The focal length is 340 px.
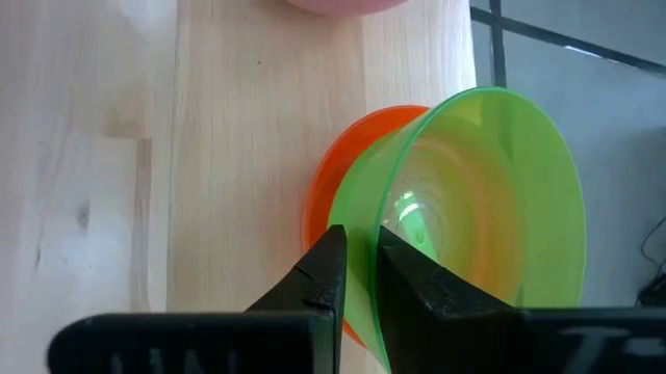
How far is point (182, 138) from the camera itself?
16.6 centimetres

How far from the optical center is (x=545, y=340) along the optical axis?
36mm

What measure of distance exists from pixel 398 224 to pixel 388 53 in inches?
4.77

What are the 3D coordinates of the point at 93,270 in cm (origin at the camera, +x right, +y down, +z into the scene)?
(-19.1, 6.6, 26.9)

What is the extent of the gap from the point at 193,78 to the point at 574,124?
2.191 meters

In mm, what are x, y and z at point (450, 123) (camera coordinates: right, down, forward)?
(48, -27, 138)

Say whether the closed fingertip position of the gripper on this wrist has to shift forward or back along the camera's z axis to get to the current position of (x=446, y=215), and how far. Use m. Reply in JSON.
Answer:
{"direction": "forward", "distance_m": 0.046}

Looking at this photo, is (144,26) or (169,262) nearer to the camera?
(169,262)

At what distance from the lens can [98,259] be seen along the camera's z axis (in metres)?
0.271

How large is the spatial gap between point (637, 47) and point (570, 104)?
0.810 meters

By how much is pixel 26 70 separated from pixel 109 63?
0.190 feet

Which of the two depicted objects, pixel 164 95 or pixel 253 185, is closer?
pixel 253 185

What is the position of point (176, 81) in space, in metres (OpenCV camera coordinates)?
(-0.077, -0.053, 0.168)

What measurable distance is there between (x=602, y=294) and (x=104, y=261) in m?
2.192

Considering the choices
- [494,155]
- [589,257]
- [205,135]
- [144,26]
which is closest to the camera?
[494,155]

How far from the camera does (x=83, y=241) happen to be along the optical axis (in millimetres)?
269

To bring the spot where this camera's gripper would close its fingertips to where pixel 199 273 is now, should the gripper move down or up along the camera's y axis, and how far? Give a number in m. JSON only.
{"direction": "down", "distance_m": 0.022}

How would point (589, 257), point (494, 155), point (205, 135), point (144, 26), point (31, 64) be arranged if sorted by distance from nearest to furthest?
point (494, 155) → point (205, 135) → point (31, 64) → point (144, 26) → point (589, 257)

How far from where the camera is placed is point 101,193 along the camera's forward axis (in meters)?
0.277

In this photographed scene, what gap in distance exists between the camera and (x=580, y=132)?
184.2 centimetres

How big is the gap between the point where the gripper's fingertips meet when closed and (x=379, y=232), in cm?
1.3

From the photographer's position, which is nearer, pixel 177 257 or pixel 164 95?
pixel 177 257

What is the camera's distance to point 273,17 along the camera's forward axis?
19.0 cm

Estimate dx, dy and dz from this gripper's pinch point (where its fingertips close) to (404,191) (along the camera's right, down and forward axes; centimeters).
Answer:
(2.1, -1.7, 3.9)

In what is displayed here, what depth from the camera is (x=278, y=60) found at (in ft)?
0.615

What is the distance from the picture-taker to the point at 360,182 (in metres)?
0.125

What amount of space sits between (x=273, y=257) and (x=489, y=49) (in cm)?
187.3
